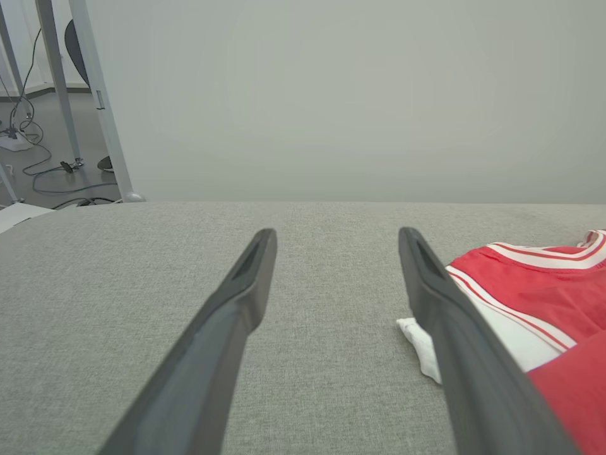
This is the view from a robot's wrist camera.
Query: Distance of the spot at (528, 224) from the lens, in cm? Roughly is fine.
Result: 39 cm
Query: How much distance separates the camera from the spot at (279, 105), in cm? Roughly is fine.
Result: 54 cm
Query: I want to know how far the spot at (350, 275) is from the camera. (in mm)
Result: 282 mm
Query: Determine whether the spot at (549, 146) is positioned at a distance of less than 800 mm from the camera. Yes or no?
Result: Yes
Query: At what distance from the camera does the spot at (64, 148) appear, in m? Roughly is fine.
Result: 1.41 m
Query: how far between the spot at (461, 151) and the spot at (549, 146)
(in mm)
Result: 187 mm
